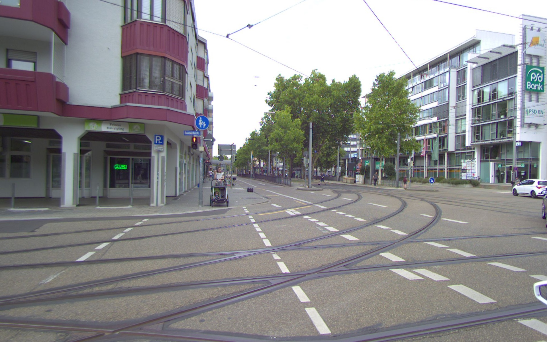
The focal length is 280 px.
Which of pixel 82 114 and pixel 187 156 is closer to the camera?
pixel 82 114

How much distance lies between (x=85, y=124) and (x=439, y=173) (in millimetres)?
52087

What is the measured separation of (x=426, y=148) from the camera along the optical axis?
2439 inches

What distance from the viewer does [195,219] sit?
8.59 meters

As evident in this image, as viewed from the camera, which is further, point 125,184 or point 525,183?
point 525,183

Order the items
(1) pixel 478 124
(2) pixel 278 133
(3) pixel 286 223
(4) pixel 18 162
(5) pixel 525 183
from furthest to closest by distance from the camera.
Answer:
1. (1) pixel 478 124
2. (2) pixel 278 133
3. (5) pixel 525 183
4. (4) pixel 18 162
5. (3) pixel 286 223

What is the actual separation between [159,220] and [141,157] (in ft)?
27.7

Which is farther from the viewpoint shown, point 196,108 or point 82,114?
point 196,108

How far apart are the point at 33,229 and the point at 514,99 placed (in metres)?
57.0

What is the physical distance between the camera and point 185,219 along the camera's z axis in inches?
340

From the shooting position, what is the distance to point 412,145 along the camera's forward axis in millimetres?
38136

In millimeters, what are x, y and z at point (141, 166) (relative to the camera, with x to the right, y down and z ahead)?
(-7420, -351, 15541)

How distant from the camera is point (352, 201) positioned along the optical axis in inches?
577

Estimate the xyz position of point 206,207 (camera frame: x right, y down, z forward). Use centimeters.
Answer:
(-287, 136, 1167)

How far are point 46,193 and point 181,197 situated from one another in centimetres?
641

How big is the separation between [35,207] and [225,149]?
18356 mm

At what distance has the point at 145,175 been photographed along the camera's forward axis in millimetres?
15608

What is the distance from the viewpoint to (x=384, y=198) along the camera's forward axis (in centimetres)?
1621

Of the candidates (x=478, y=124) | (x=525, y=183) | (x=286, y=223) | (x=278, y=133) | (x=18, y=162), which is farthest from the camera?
(x=478, y=124)

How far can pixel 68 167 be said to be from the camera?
11126mm

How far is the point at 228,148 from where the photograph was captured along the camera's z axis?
28185 mm

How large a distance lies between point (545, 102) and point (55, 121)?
2401 inches

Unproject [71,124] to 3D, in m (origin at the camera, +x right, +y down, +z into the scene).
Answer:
(-8.09, -1.83, 11.13)
